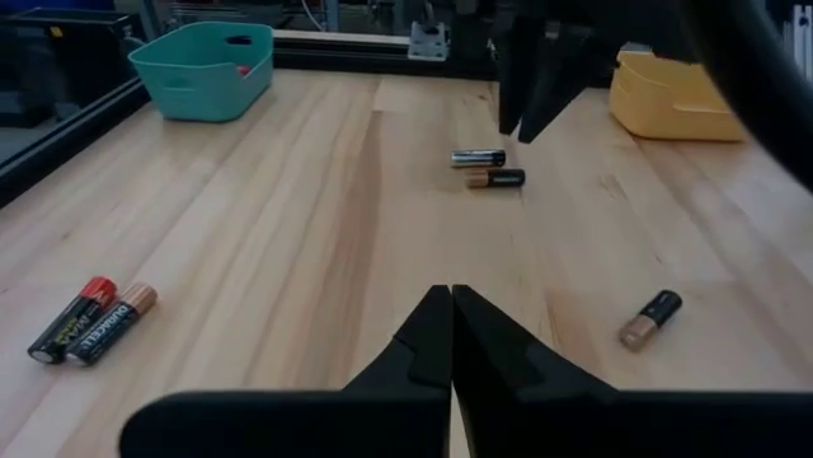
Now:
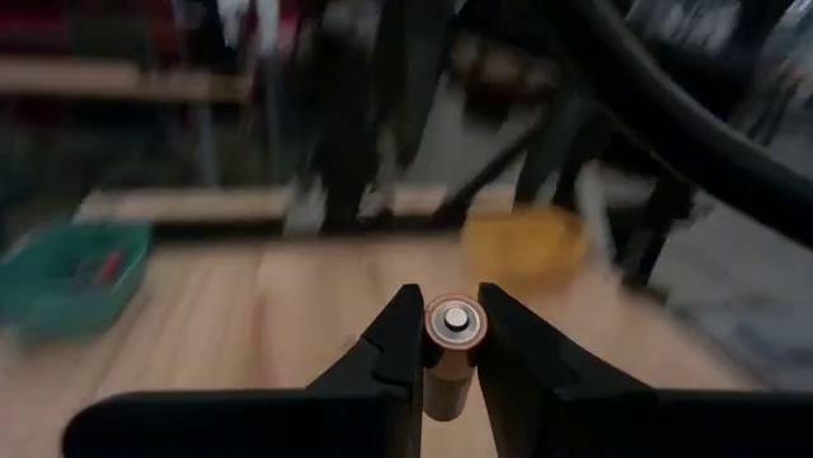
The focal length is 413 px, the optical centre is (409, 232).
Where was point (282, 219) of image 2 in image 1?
[405, 48]
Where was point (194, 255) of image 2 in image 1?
[315, 72]
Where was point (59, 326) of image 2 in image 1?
[193, 103]
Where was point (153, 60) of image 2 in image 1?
out of view
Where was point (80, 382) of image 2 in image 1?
[209, 153]
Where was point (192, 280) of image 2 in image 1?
[311, 92]
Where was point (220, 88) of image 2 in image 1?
out of view
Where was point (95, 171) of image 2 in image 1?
hidden
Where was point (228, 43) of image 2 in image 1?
out of view
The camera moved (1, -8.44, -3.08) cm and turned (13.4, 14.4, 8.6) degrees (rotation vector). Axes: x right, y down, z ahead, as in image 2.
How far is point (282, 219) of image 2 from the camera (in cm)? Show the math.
In image 1: (405, 48)
Lens distortion: small
With the camera's turn undone = (405, 48) rotated by (-13.4, -14.4, -8.6) degrees = (283, 160)
Disparity in y = 160 - 219 = -59 px
Pixels from centre = 160 - 232 = -72 px
Depth = (focal length * move down - pixels from centre * move ahead) / disparity = (413 * (-8.44) - (-72) * (-3.08)) / (-59) = (-3485.72 - 221.76) / (-59) = -3707.48 / (-59) = 62.8 cm
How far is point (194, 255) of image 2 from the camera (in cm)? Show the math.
In image 1: (315, 72)
Lens distortion: small
With the camera's turn undone = (315, 72) rotated by (-13.4, -14.4, -8.6) degrees = (189, 190)
Disparity in y = 190 - 255 = -65 px
Pixels from centre = 190 - 232 = -42 px
Depth = (focal length * move down - pixels from centre * move ahead) / disparity = (413 * (-8.44) - (-42) * (-3.08)) / (-65) = (-3485.72 - 129.36) / (-65) = -3615.08 / (-65) = 55.6 cm
